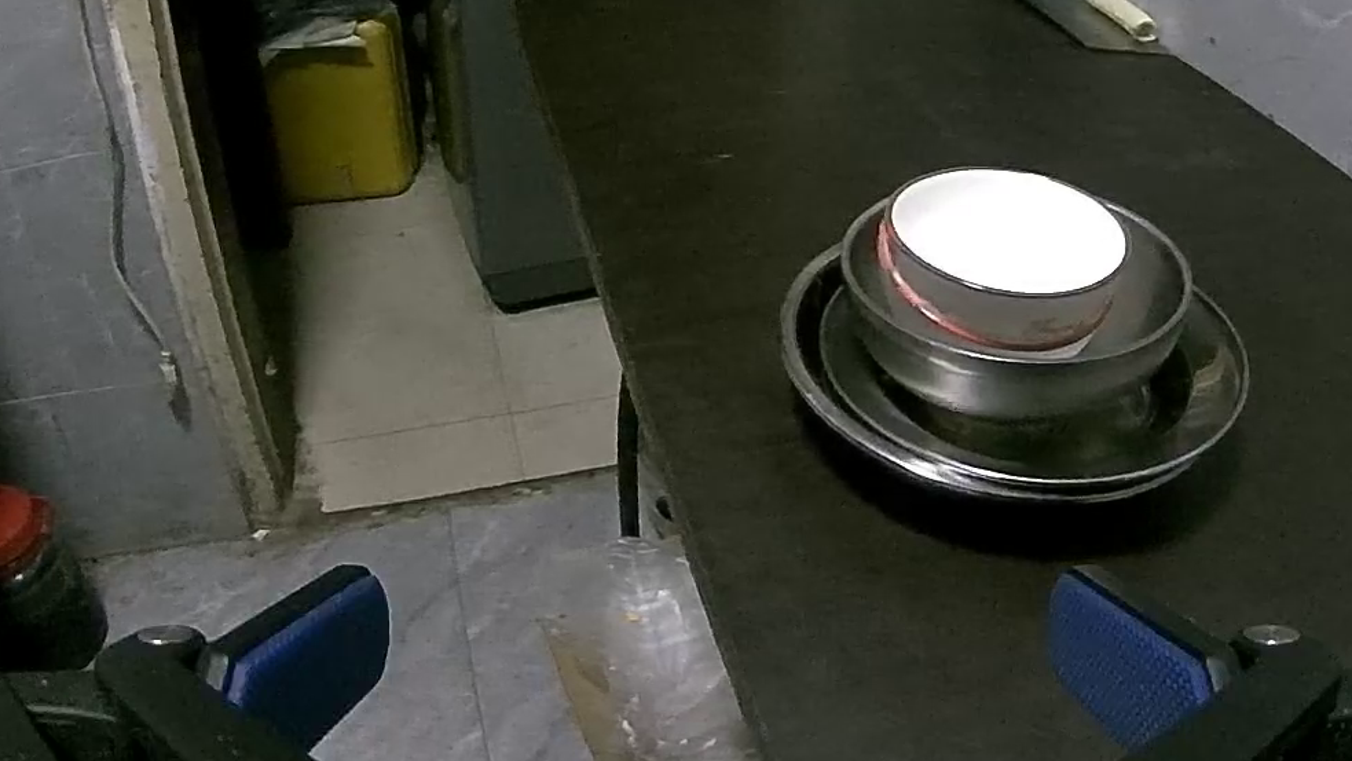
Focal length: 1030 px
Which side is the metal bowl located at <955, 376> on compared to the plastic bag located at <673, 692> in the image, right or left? Right
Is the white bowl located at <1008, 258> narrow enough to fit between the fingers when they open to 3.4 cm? No
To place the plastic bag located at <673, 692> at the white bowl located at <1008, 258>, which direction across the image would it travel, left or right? Right
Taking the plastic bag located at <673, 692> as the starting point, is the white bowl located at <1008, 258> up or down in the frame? Up
